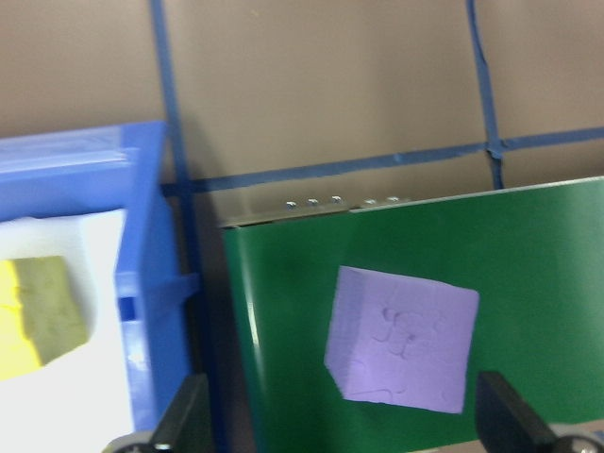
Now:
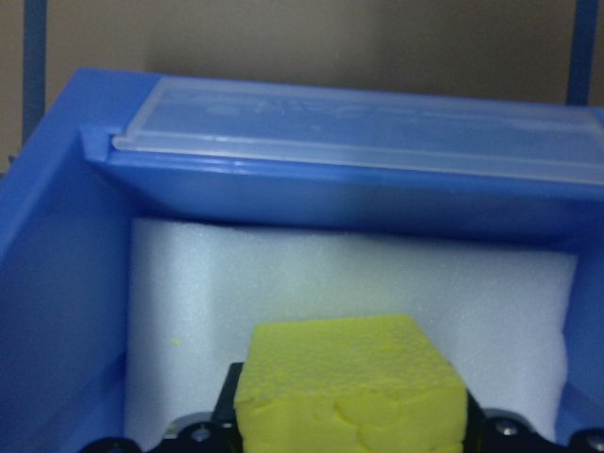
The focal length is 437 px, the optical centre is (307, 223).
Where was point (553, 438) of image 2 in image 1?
on the gripper
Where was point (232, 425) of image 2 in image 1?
on the gripper
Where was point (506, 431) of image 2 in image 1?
on the gripper
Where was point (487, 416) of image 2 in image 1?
on the gripper
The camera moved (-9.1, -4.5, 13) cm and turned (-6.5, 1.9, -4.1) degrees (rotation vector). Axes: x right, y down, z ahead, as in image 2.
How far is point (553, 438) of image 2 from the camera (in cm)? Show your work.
Match in image 1: it moves with the camera, so can't triangulate
Estimated depth ≈ 10.3 cm
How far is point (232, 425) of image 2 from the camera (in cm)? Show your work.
Match in image 1: it moves with the camera, so can't triangulate
Estimated depth ≈ 11.4 cm
